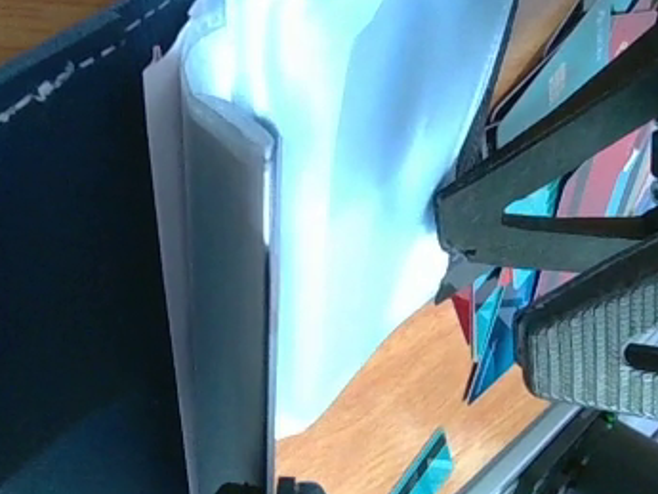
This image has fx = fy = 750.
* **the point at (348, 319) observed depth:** 15.3 cm
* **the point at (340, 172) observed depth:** 12.5 cm
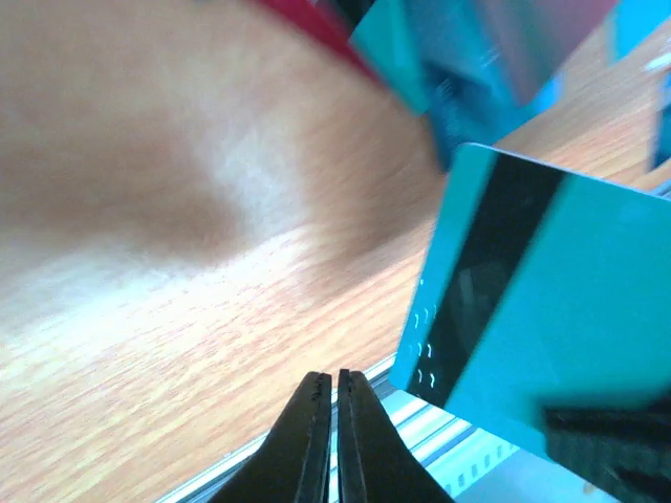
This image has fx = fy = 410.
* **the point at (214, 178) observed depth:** 10.8 cm
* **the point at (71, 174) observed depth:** 9.3 cm
